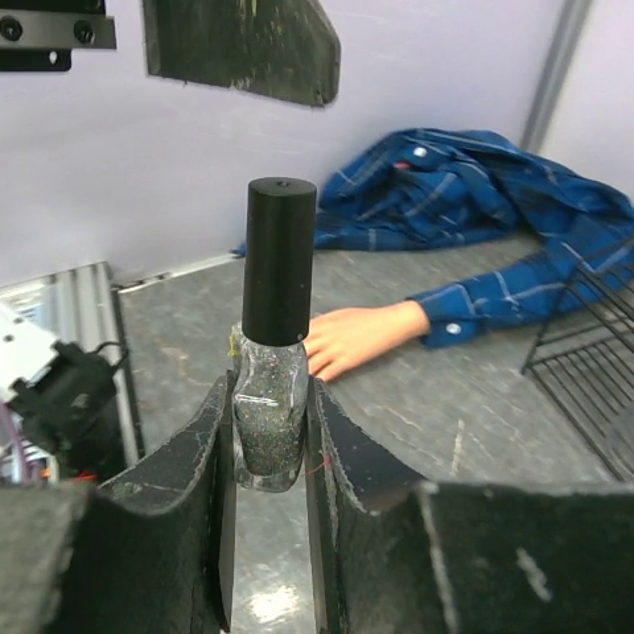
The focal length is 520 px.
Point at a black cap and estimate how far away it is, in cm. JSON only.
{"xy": [280, 204], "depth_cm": 10.3}
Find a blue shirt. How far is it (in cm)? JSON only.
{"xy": [428, 188], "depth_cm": 69.7}
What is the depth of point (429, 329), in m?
0.61
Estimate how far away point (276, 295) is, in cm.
11.1
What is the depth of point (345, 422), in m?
0.11
